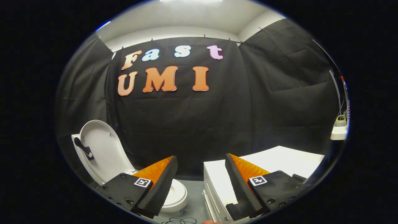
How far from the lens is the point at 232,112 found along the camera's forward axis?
3.793ft

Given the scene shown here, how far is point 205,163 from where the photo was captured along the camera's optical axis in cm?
47.9

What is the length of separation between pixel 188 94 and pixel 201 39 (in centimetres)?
107.0

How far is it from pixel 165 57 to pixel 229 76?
3.060ft

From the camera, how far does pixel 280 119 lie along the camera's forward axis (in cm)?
77.3

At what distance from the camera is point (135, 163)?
1.11m

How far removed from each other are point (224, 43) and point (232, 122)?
140.3 cm

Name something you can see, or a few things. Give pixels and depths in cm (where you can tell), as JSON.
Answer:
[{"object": "white cabinet", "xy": [217, 184], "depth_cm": 27.5}, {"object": "grey floor", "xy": [195, 199]}, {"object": "dark handle", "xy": [83, 148]}, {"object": "small white toilet", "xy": [177, 194]}]

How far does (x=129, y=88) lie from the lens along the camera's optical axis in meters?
1.07

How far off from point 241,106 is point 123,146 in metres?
1.82

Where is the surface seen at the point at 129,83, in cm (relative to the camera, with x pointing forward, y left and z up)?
(107.1, 100.9, 49.3)

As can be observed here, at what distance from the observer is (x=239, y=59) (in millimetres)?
1153

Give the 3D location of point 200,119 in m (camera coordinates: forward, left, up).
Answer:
(1.141, 0.014, -0.072)

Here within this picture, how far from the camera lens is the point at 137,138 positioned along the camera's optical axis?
1098mm

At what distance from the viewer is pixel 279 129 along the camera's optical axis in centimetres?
78.0
